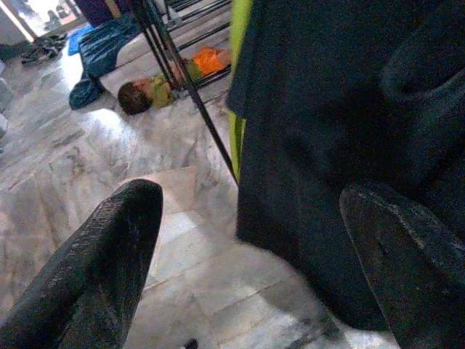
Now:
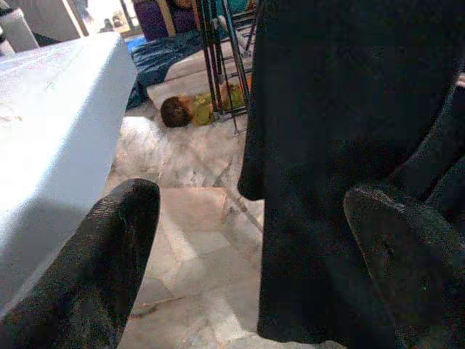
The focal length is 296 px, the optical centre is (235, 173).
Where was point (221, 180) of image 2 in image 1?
[190, 159]
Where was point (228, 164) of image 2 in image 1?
[194, 141]
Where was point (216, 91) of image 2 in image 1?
[167, 70]
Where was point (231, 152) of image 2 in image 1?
[196, 128]
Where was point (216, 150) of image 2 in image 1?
[180, 130]
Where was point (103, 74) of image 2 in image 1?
out of view
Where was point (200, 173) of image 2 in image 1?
[168, 155]
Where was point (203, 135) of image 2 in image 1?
[165, 117]
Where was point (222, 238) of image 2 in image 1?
[197, 215]
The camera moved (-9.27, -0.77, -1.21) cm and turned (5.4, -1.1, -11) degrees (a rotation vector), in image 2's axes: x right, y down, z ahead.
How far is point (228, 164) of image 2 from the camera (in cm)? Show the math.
Same point in image 1: (194, 141)
Lens distortion: small
Corrected for the turn = (194, 141) rotated by (-5.4, 1.1, 11) degrees = (204, 162)
Disparity in x = 204 - 228 = -24 px
Pixels from centre = 204 - 235 = -31 px
Depth = (focal length × move right - pixels from centre × move ahead) / disparity = (296 × (-9.27) - (-31) × (-1.21)) / (-24) = (-2743.92 - 37.51) / (-24) = -2781.43 / (-24) = 115.9 cm
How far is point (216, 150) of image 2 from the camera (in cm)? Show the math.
Same point in image 1: (180, 130)
Lens distortion: small
Corrected for the turn = (180, 130) rotated by (-5.4, 1.1, 11) degrees = (193, 149)
Disparity in x = 193 - 216 = -23 px
Pixels from centre = 193 - 235 = -42 px
Depth = (focal length × move right - pixels from centre × move ahead) / disparity = (296 × (-9.27) - (-42) × (-1.21)) / (-23) = (-2743.92 - 50.82) / (-23) = -2794.74 / (-23) = 121.5 cm
